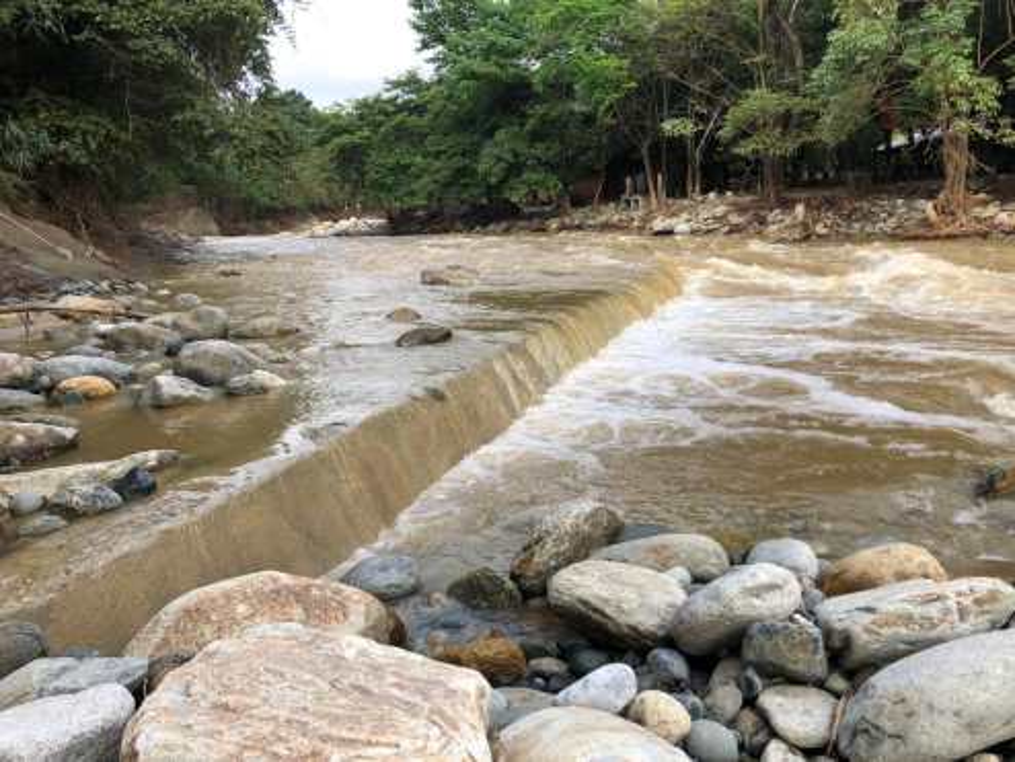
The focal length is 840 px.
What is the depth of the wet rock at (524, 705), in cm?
266.9
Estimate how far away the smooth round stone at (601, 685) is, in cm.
258.6
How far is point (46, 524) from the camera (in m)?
3.416
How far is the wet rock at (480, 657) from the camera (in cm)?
296.1
